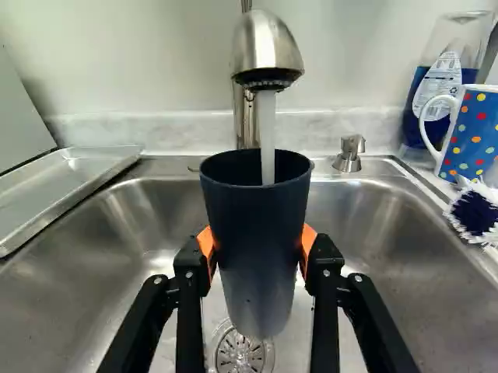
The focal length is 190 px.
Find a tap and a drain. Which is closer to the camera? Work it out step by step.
Tap: at (267, 60), depth ≈ 11.4 cm
Drain: at (236, 353), depth ≈ 31.1 cm
Compare the depths: 11.4 < 31.1
Answer: tap
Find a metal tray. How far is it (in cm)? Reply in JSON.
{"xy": [43, 188], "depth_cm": 35.3}
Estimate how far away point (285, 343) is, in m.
0.313
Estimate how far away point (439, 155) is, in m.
0.311
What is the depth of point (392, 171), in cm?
34.8
